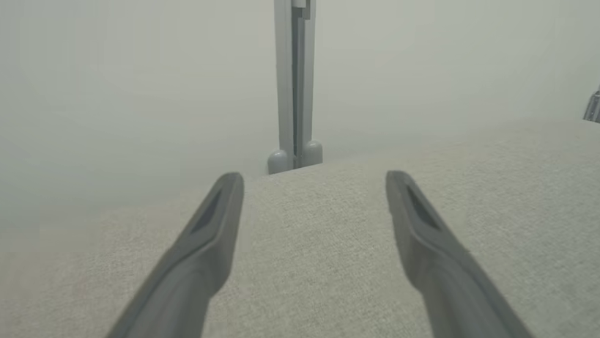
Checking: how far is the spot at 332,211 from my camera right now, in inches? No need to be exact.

Its depth is about 12in.

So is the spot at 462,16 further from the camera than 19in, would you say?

Yes.

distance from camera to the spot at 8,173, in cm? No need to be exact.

I'd say 51cm.

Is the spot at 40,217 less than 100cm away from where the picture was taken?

Yes.

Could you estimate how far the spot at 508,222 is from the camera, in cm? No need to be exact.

It's roughly 29cm from the lens.

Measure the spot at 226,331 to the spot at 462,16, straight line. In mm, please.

Around 747mm.

